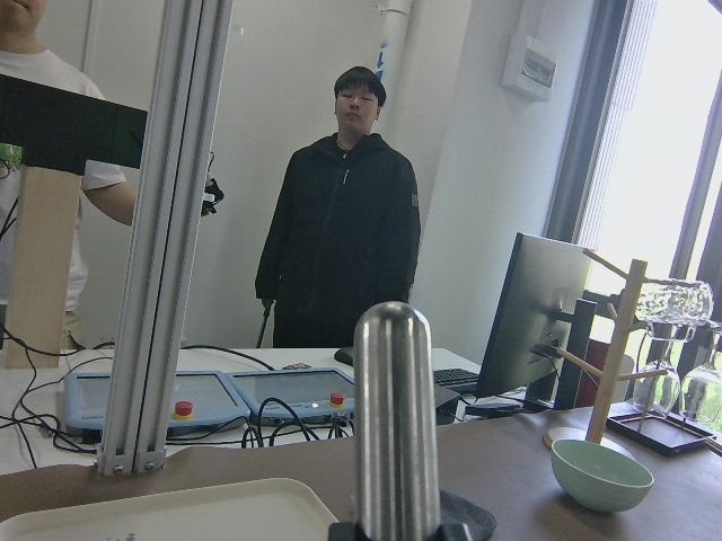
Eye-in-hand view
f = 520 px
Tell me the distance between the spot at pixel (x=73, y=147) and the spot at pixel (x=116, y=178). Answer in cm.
About 53 cm

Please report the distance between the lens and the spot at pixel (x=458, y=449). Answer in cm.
About 81 cm

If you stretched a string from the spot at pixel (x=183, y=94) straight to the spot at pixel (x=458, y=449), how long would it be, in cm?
About 63 cm

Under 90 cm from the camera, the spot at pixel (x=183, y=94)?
Yes

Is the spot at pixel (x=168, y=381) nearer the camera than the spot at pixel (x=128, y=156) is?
Yes

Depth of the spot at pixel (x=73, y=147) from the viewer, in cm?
About 103 cm

